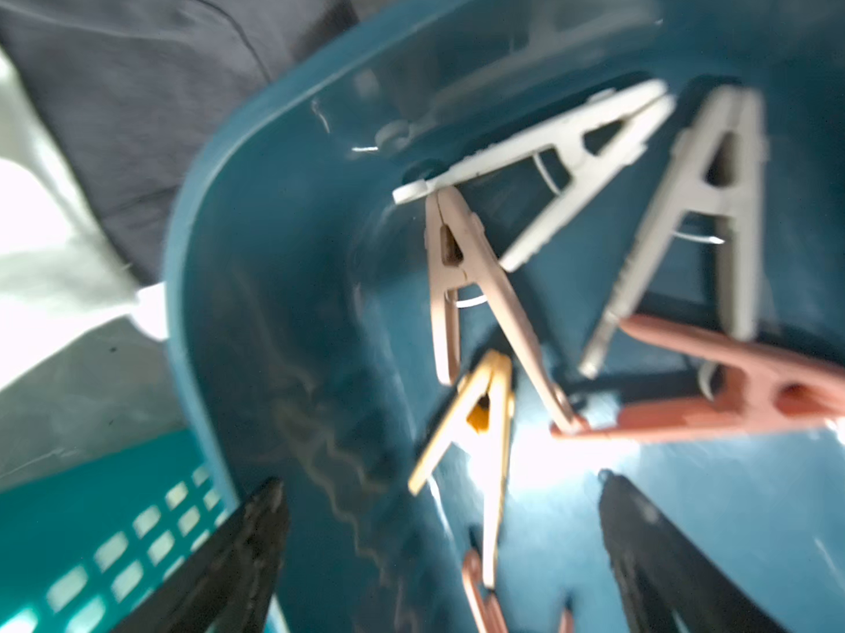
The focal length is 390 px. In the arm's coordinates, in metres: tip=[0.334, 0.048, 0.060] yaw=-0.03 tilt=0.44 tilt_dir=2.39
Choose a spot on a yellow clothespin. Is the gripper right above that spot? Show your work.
Yellow clothespin: at (474, 425)
Spot straight below the gripper: (473, 422)
Gap right in the image ~ 0.000 m
Gap up in the image ~ -0.001 m
Image right, in the arm's axes = (cos(yaw), sin(yaw)) = (cos(-0.03), sin(-0.03)) = (1.000, -0.030)
Image up, in the arm's axes = (-sin(yaw), cos(yaw)) = (0.030, 1.000)
Move = gap right * image right + gap up * image up = 0.000 * (1.000, -0.030) + (-0.001) * (0.030, 1.000) = (0.000, -0.001) m
New position = tip + move = (0.334, 0.048) + (0.000, -0.001) = (0.334, 0.047) m
Distance to move = sqrt(0.000**2 + (-0.001)**2) = 0.001 m
Lined up (within 0.02 m)? 0.001 < 0.02, so yes
